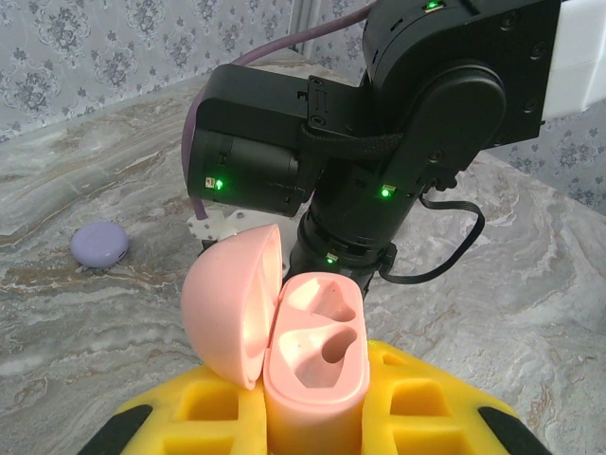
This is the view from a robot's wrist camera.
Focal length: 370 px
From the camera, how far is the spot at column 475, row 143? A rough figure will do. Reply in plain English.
I'd say 15 cm.
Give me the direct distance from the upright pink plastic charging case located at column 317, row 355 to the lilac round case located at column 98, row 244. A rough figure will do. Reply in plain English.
About 34 cm.
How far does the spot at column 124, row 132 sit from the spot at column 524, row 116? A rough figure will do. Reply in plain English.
They're about 48 cm apart.
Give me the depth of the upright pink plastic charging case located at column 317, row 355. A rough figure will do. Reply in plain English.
That's 8 cm.
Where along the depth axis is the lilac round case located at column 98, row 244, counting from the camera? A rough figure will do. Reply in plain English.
Estimated at 35 cm.
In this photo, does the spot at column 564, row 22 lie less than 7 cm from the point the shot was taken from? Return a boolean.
False
